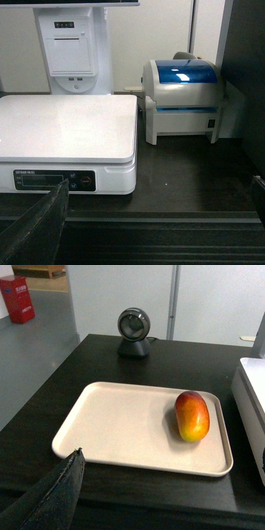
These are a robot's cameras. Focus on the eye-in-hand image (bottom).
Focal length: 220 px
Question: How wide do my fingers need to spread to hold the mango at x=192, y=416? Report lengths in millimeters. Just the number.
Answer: 58

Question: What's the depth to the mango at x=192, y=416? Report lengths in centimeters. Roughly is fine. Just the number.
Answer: 38

